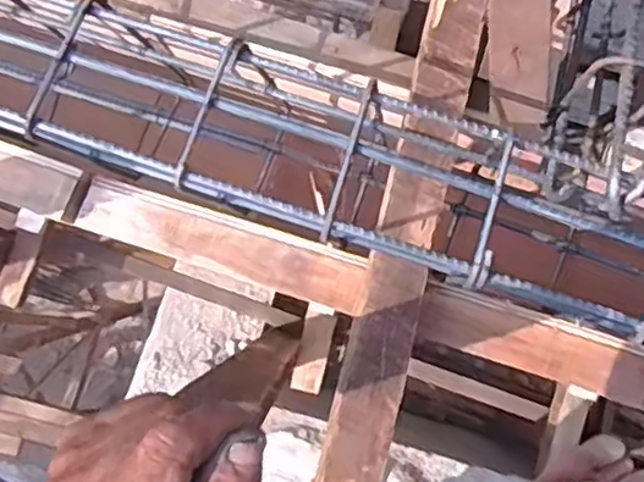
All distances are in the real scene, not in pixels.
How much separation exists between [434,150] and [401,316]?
0.194 metres

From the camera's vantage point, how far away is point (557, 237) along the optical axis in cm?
97.7

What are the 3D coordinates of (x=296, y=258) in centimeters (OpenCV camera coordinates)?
(-3.0, 1.6, 88.8)

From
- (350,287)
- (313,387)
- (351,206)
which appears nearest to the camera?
(350,287)

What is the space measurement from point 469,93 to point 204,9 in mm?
348

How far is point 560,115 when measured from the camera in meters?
0.831

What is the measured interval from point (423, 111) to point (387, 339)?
0.851 ft

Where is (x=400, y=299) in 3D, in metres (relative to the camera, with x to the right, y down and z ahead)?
(0.089, 0.061, 0.830)

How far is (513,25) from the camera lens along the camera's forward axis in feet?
2.418

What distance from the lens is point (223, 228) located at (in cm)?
88.1

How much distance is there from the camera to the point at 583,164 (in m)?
0.673

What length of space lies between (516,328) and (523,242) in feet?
0.555

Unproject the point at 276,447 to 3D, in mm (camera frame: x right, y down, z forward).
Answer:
(-74, 335, 1273)

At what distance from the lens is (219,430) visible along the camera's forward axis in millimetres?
315

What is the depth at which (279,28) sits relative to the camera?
899mm

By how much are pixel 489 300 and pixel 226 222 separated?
33.2cm

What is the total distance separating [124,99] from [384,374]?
0.542 metres

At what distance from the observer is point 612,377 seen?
891 millimetres

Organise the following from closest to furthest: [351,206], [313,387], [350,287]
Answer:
[350,287] → [351,206] → [313,387]

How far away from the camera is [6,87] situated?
107.9 cm

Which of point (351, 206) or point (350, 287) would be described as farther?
point (351, 206)

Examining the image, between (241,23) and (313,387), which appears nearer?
(241,23)
